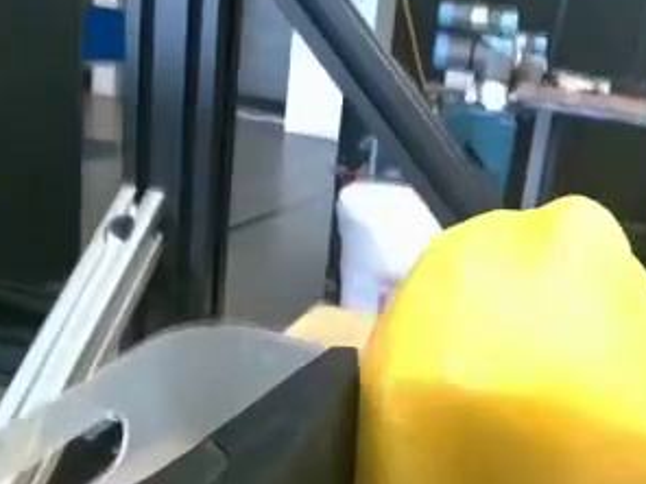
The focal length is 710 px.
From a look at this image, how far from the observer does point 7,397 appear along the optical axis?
0.819 feet

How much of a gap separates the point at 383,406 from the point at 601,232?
0.119ft

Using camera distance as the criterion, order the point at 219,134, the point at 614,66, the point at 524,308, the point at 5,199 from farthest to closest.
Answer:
1. the point at 614,66
2. the point at 5,199
3. the point at 219,134
4. the point at 524,308

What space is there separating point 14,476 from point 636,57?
13.564ft

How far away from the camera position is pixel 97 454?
0.702 feet

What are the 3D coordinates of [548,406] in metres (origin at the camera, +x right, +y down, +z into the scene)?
(0.025, 0.018, 0.074)

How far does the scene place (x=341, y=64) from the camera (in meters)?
0.262

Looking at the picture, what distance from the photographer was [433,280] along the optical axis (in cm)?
9.1

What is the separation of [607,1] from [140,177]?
4.103 metres

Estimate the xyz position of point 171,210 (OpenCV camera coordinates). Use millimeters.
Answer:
(-58, -12, 291)

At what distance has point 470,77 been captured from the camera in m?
2.290

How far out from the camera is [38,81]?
256.4cm

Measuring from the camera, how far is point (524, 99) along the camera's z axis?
2238 millimetres

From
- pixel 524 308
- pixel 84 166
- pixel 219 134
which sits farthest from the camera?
pixel 84 166

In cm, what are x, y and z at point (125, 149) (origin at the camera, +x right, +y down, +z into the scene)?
(-7.9, -3.8, 30.7)

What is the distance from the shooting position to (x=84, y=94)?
2.761 meters

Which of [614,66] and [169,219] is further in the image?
[614,66]

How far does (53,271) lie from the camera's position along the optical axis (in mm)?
2755

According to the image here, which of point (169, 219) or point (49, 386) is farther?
point (169, 219)

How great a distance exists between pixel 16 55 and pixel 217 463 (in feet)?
8.705

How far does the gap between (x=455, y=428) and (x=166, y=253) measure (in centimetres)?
22.9

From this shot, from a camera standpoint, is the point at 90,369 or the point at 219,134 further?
the point at 219,134

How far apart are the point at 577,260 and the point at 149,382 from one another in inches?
6.27
